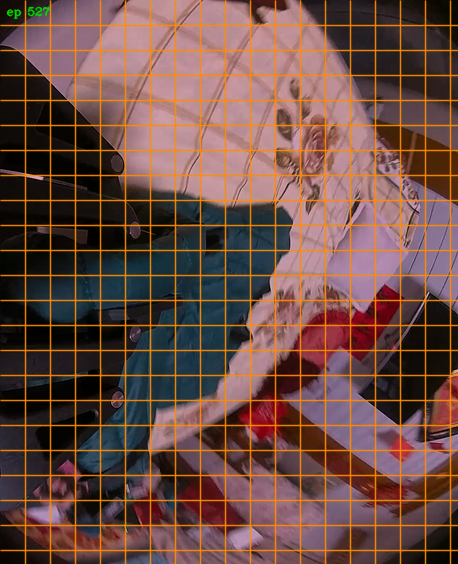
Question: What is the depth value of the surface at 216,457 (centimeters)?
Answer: 137.7 centimeters

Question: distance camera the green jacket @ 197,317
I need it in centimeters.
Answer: 29.1 centimeters

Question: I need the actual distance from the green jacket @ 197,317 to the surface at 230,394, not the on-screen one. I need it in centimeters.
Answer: 69.3 centimeters

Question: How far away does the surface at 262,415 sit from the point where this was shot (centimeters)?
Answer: 132.7 centimeters

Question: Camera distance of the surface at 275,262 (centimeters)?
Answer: 37.6 centimeters

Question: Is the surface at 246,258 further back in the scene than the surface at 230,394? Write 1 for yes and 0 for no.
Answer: 0

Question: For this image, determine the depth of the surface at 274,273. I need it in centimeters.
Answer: 51.8 centimeters

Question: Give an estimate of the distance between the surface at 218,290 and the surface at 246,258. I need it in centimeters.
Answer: 7.4 centimeters

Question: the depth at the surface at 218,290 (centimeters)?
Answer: 27.7 centimeters

